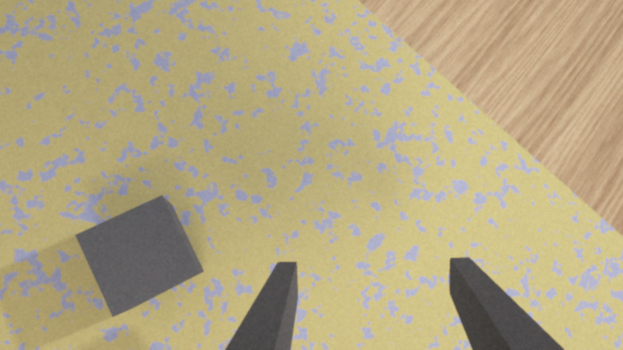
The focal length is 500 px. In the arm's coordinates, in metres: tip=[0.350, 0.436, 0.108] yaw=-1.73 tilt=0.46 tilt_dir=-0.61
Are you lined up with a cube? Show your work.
Cube: at (138, 254)
Where the gripper would land: (340, 273)
Offset right in the image ≈ -0.080 m
Offset up in the image ≈ 0.010 m
Image right, in the arm's axes = (cos(yaw), sin(yaw)) = (cos(-1.73), sin(-1.73)) = (-0.159, -0.987)
Image up, in the arm's axes = (-sin(yaw), cos(yaw)) = (0.987, -0.159)
Move = offset right · image right + offset up · image up = -0.080 · (-0.159, -0.987) + 0.010 · (0.987, -0.159) = (0.023, 0.077) m
Target = tip + move = (0.350, 0.436) + (0.023, 0.077) = (0.373, 0.513) m
Distance to move = √(0.023² + 0.077²) = 0.080 m
Lined up (within 0.02 m)? 0.080 ≥ 0.02, so no
